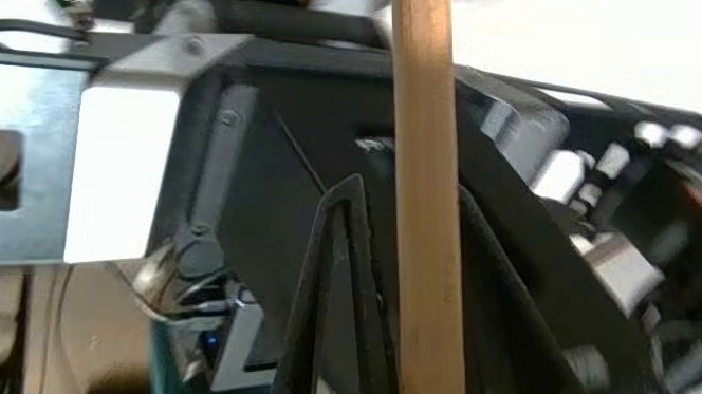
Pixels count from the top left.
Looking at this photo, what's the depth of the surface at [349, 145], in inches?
Estimated at 15.6 inches.
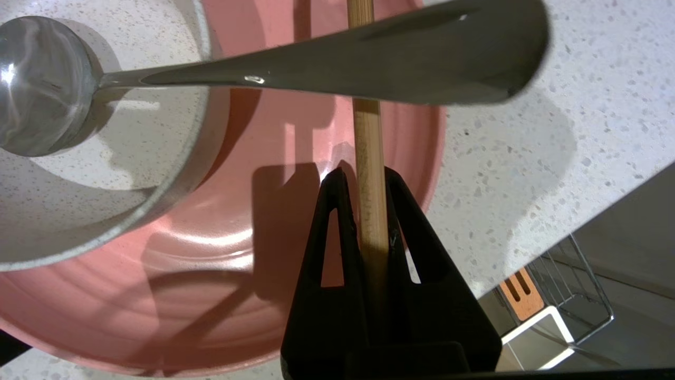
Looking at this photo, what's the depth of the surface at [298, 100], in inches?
Estimated at 6.1 inches.
